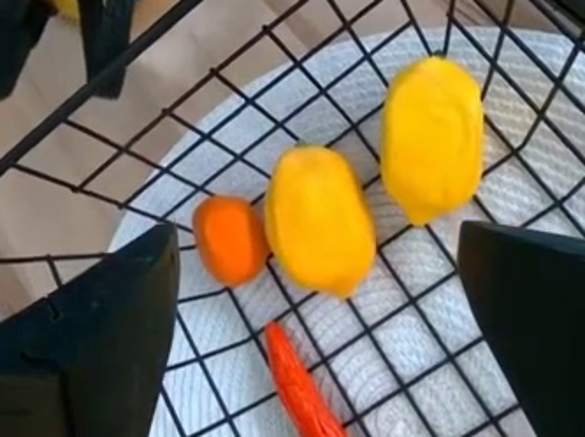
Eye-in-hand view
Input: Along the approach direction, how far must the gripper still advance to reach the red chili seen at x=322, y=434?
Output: 9.1 cm more.
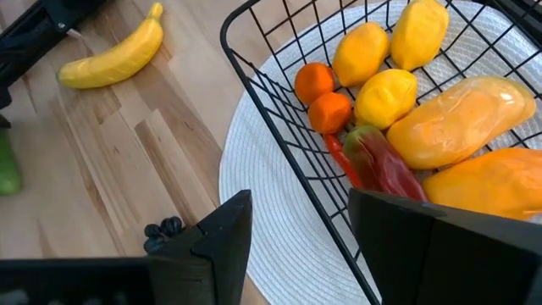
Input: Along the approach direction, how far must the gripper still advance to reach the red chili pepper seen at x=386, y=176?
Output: 11.7 cm more.
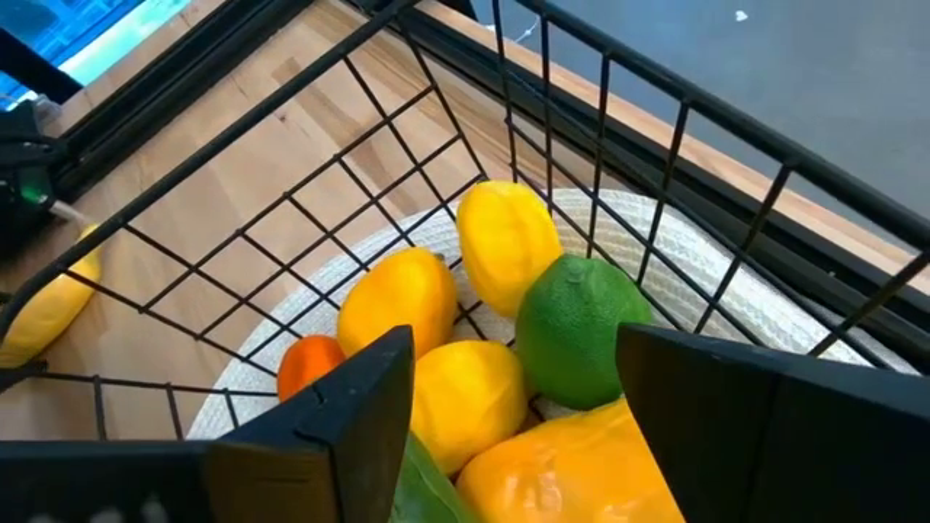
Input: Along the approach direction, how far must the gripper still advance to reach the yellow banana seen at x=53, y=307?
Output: 20.0 cm more.
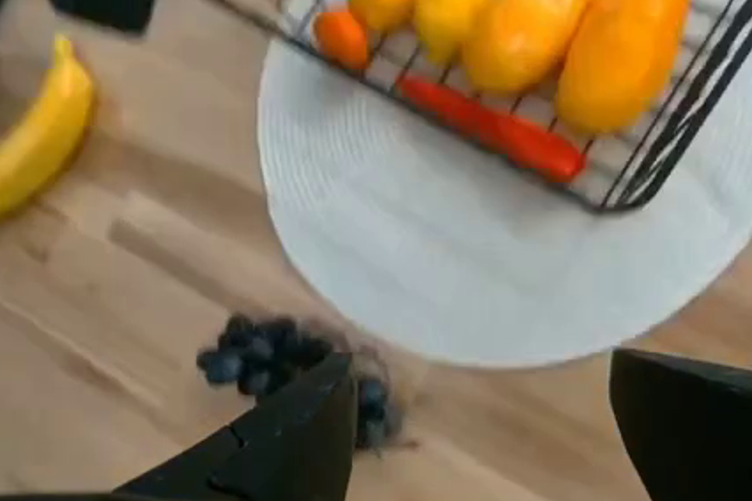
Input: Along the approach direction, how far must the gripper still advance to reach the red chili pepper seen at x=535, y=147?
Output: 27.1 cm more.
